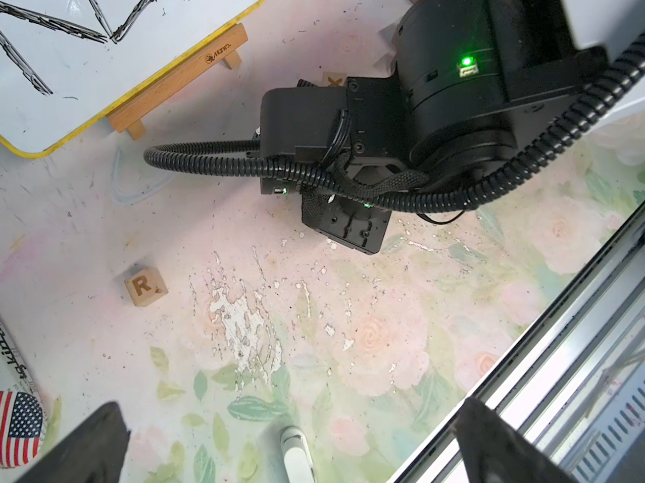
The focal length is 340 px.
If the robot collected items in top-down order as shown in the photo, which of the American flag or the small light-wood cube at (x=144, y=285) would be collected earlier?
the small light-wood cube

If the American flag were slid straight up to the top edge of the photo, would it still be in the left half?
yes

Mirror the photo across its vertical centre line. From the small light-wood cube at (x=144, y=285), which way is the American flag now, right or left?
right

